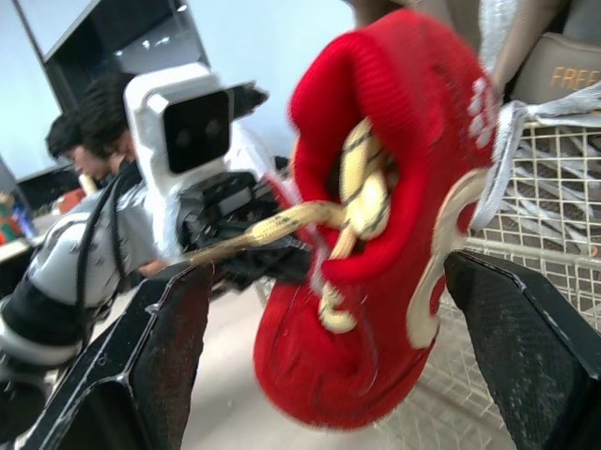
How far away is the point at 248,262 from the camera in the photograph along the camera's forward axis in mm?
160

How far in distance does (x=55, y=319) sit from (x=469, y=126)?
287 mm

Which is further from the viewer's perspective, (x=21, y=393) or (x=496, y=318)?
(x=21, y=393)

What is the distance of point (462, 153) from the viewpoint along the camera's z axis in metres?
0.088

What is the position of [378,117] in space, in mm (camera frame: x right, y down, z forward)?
(17, -23, 78)

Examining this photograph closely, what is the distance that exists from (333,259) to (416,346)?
4.8 cm

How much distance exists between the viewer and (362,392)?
4.64 inches

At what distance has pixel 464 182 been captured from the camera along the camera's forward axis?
0.092 m

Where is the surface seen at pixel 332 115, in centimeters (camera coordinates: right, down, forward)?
(0.7, -2.6, 8.4)

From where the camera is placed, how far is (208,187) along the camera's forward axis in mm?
191

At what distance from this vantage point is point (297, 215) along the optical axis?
0.301 feet

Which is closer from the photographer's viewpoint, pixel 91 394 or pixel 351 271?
pixel 91 394

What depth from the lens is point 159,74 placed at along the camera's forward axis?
0.582 ft

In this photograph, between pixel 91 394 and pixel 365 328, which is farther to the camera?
pixel 365 328

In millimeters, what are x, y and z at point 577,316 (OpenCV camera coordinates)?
(49, 16, 64)

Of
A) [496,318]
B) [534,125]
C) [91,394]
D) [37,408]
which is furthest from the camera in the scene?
[37,408]

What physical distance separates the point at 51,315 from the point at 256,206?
0.176m

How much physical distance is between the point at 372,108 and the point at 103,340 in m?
0.069

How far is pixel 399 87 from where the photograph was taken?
0.246 ft

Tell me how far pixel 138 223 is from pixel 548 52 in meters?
0.257

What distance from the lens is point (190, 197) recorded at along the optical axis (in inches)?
7.31

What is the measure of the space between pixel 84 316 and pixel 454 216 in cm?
26.6

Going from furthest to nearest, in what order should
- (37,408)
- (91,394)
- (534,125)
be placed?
(37,408) > (534,125) > (91,394)
